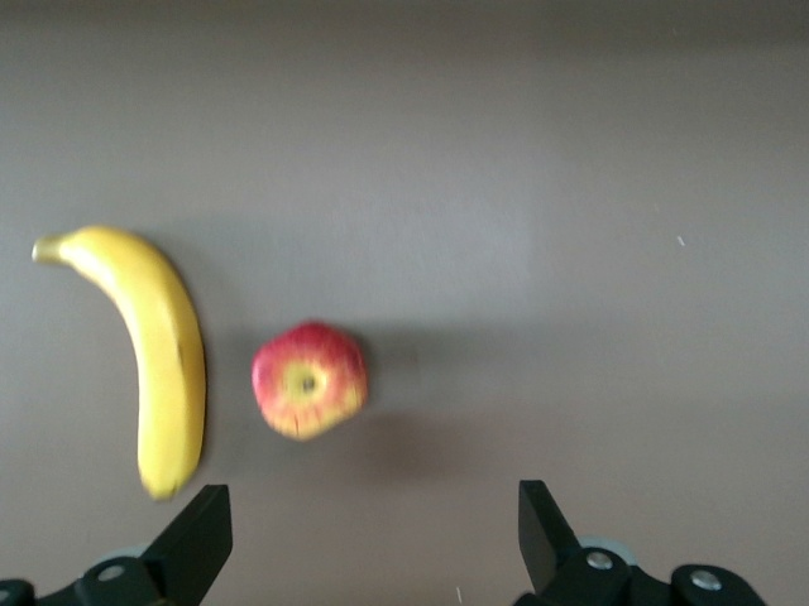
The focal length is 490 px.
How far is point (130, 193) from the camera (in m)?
0.34
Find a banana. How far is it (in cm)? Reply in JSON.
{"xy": [116, 259], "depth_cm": 30.7}
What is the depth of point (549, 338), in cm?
34.3
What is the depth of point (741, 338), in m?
0.34
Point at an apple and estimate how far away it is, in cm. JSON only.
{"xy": [310, 379], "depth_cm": 28.7}
